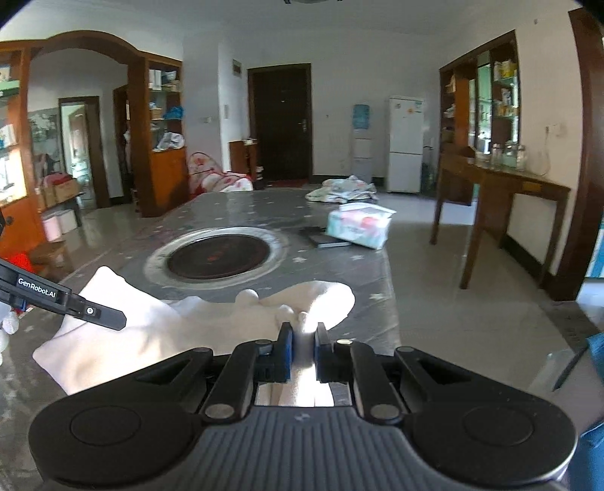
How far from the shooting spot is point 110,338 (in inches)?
6.94

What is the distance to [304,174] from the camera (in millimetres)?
4443

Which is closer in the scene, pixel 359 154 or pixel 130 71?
pixel 130 71

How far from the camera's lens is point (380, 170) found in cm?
399.7

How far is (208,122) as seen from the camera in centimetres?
338.7

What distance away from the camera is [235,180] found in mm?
3028

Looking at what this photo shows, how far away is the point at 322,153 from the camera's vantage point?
4.208 meters

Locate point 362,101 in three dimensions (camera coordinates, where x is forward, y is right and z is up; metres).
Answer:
(3.724, 0.934, 2.438)

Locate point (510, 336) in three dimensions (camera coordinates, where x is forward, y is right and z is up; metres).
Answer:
(1.157, 1.122, -0.405)

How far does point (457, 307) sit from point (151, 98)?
155.25 inches

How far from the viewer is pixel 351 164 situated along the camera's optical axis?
13.656 feet

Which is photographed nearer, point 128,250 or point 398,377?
point 398,377

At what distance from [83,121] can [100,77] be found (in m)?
0.828

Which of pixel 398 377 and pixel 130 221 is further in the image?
pixel 130 221

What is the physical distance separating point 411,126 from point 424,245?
2.173m

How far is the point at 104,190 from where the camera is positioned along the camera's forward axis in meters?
3.860

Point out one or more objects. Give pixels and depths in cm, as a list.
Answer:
- wooden side table (502, 189): 127.7 cm
- crumpled patterned cloth (344, 191): 94.6 cm
- tissue pack (359, 225): 56.0 cm

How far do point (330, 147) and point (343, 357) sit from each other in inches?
175.58
